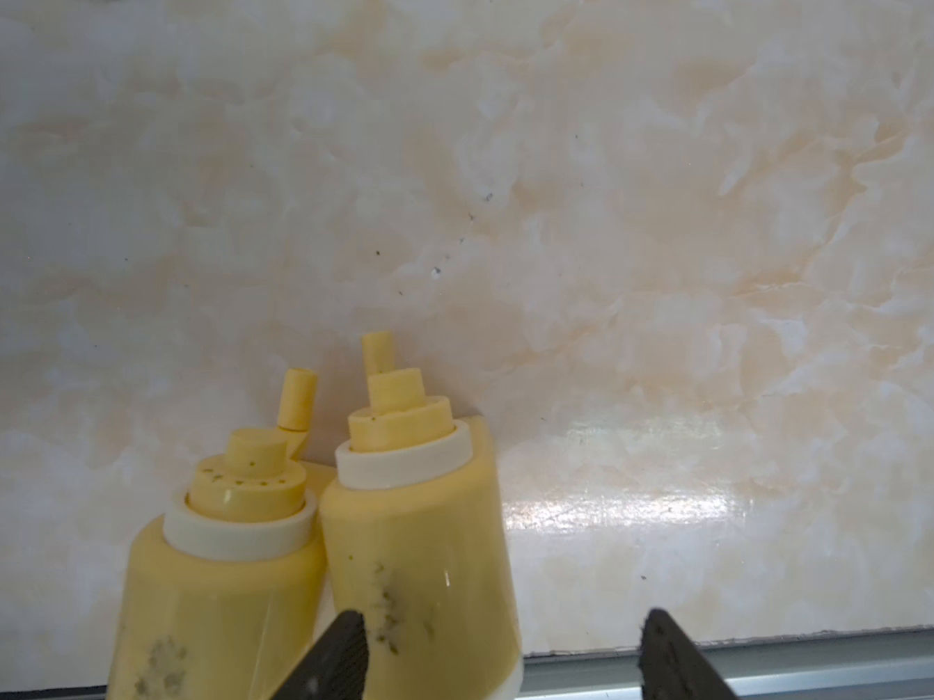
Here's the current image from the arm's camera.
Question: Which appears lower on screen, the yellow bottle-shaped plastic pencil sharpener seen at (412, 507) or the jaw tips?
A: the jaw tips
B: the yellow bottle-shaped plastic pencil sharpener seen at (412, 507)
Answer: A

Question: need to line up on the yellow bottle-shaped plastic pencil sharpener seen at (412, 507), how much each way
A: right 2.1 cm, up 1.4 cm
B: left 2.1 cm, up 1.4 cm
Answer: B

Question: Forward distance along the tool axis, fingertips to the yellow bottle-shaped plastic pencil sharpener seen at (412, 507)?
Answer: 2.0 cm

